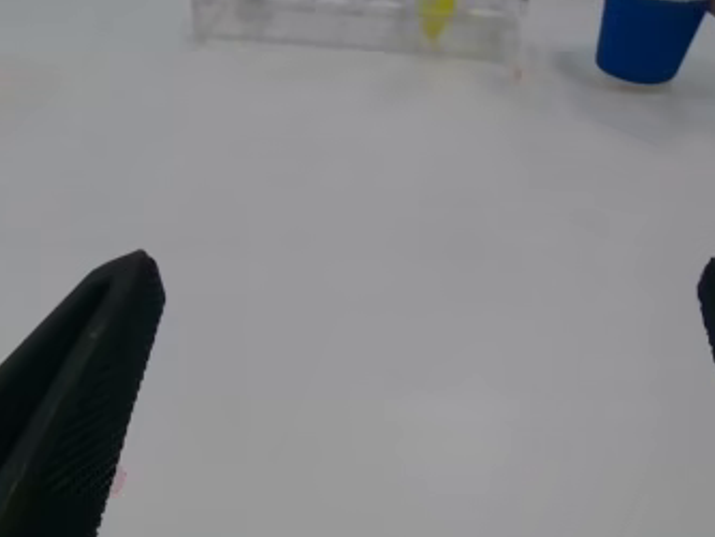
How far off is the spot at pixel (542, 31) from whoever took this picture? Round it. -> 57cm
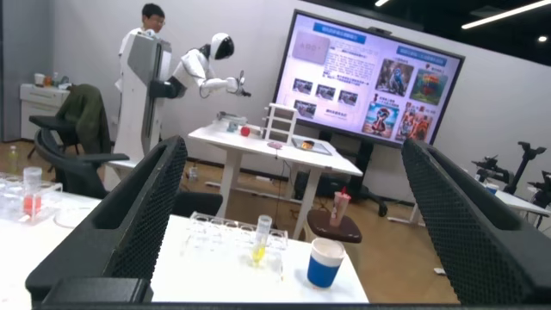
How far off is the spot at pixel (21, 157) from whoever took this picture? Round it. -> 258cm
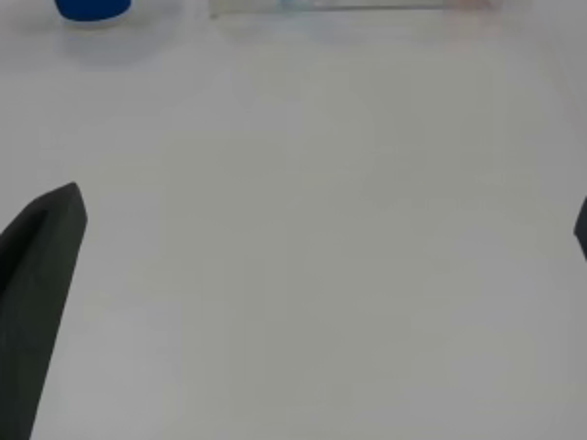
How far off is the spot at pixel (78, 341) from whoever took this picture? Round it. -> 27cm
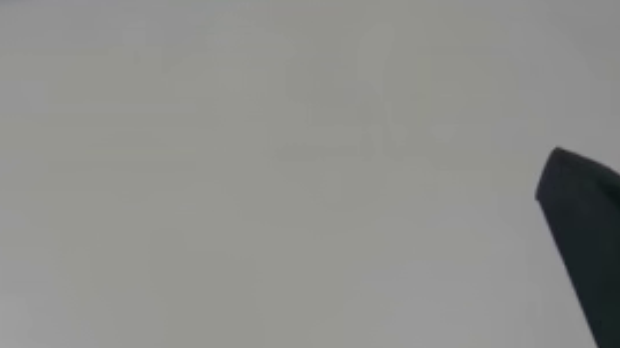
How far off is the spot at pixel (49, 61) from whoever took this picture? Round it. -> 39cm
